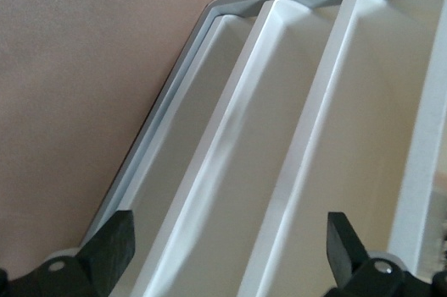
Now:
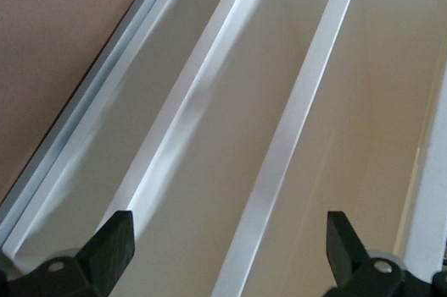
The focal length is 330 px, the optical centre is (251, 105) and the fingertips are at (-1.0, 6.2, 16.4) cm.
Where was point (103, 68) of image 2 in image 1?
[160, 110]
